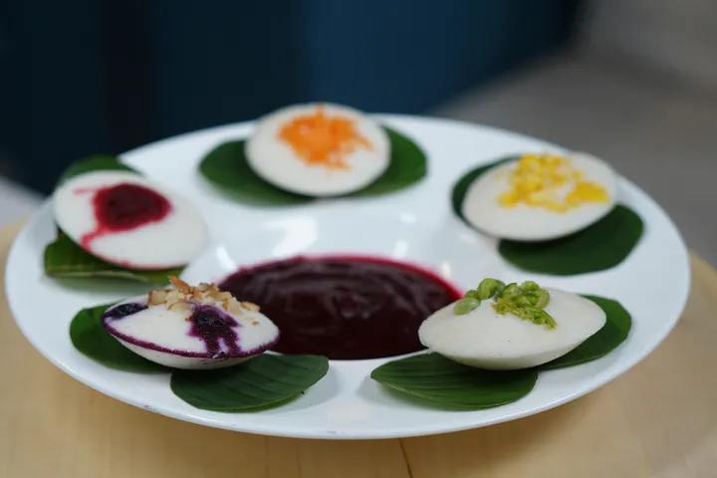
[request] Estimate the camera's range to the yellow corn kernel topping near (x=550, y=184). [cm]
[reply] 62.8 centimetres
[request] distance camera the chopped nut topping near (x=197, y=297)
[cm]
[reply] 53.1 centimetres
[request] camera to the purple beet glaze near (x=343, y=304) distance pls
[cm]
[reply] 60.9 centimetres
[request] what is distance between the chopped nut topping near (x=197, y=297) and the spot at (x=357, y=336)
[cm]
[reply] 8.3 centimetres
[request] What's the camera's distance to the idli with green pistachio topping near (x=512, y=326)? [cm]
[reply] 51.5 centimetres
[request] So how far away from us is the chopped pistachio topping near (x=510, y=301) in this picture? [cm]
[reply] 52.4 centimetres
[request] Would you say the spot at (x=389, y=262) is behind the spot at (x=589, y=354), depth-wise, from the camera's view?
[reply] Yep
